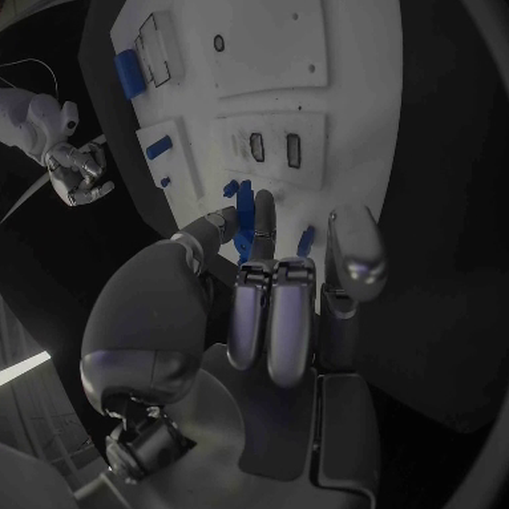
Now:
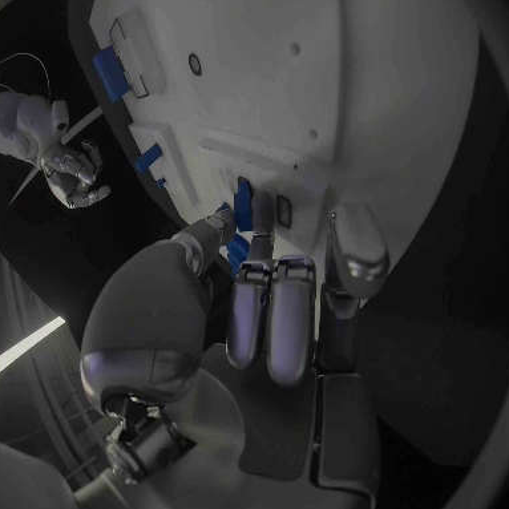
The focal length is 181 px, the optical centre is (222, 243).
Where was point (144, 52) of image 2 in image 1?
[169, 44]
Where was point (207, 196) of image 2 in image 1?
[214, 183]
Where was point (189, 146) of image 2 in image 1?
[200, 131]
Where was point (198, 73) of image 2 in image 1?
[221, 50]
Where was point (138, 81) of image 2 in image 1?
[162, 68]
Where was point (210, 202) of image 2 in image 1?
[215, 191]
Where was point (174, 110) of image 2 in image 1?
[189, 98]
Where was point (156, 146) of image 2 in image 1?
[166, 138]
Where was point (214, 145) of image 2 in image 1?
[228, 115]
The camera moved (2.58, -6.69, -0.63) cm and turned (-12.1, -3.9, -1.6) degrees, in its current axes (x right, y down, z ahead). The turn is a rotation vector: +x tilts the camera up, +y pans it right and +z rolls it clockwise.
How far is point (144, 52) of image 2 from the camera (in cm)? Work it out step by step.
In image 1: (169, 44)
Lens distortion: too large to triangulate
Depth by eye ≈ 11.6 cm
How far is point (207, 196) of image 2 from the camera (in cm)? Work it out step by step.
In image 1: (214, 183)
Lens distortion: too large to triangulate
Depth by eye ≈ 22.8 cm
